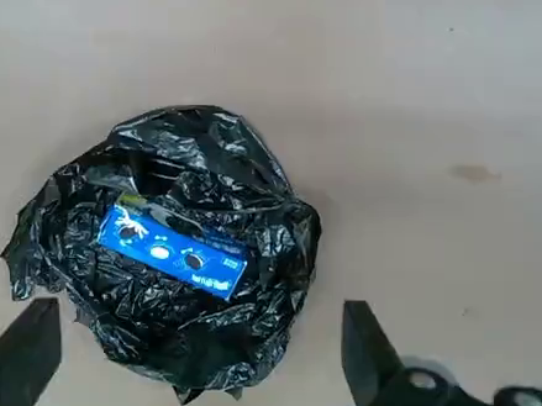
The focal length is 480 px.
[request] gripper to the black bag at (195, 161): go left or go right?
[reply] Pretty sure it's left.
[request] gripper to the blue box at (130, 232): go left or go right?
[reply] Pretty sure it's left.
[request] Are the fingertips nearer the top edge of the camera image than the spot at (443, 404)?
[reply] Yes.
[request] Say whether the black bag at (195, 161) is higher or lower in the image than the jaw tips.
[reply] In the image, the black bag at (195, 161) appears higher than the jaw tips.
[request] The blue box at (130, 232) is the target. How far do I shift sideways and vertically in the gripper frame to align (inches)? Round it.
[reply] It's 5 inches left and 4 inches down.
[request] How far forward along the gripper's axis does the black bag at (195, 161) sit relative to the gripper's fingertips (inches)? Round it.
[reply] Something like 14 inches.
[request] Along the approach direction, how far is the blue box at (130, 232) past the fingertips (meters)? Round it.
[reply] Approx. 0.40 meters.
